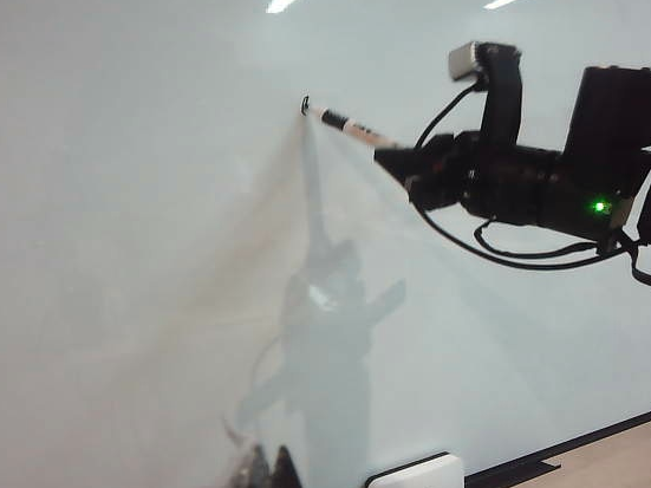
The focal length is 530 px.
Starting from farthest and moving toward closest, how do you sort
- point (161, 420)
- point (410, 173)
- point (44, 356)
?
point (161, 420)
point (44, 356)
point (410, 173)

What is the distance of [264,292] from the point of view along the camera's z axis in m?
0.55

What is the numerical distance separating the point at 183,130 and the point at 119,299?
166 mm

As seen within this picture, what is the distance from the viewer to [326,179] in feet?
1.82

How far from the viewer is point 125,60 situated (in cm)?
46.3

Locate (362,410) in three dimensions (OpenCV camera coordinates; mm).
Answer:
(42, 193, 619)

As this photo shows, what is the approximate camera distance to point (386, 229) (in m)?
0.59

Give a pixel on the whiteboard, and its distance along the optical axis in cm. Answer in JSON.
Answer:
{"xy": [109, 261], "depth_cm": 48.5}

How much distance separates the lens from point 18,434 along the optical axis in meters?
0.48

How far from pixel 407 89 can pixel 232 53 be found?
0.624 ft

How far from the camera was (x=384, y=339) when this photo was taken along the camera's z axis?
616 mm

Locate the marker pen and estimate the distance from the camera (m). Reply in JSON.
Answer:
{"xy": [345, 125], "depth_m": 0.513}

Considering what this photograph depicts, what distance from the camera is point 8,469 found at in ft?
1.57

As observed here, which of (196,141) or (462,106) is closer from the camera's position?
(196,141)

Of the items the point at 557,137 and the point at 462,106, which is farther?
the point at 557,137

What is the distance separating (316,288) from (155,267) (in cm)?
16.7

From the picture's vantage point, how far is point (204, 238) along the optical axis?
515 mm

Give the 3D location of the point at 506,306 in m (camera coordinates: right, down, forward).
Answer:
(0.228, 0.079, 0.680)

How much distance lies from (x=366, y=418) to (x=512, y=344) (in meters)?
0.22
